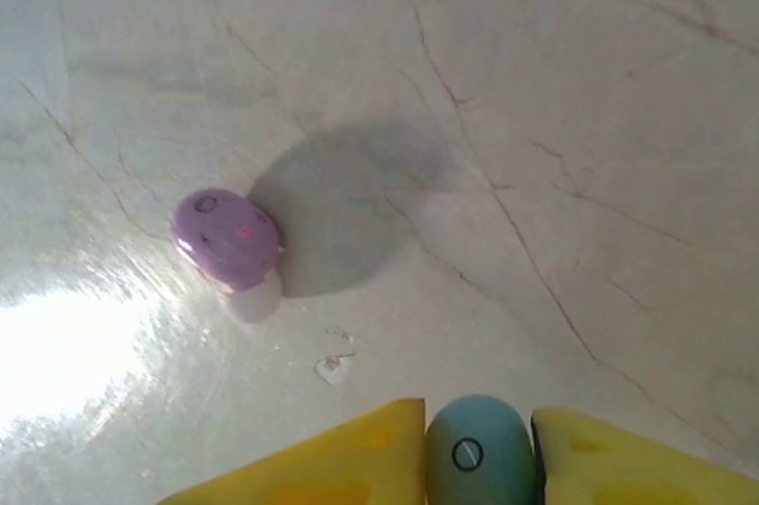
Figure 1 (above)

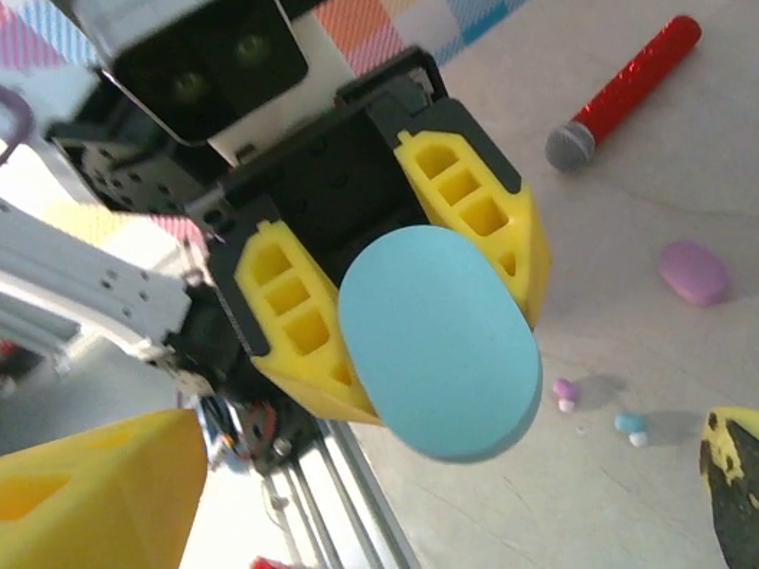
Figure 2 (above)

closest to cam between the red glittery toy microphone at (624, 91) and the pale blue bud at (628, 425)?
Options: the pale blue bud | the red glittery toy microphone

the pale blue bud

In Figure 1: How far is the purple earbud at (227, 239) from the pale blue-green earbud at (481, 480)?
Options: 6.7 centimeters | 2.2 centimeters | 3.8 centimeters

6.7 centimeters

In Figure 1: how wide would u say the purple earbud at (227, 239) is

2.1 centimeters.

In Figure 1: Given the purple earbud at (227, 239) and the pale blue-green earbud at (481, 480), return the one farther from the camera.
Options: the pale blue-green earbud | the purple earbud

the purple earbud

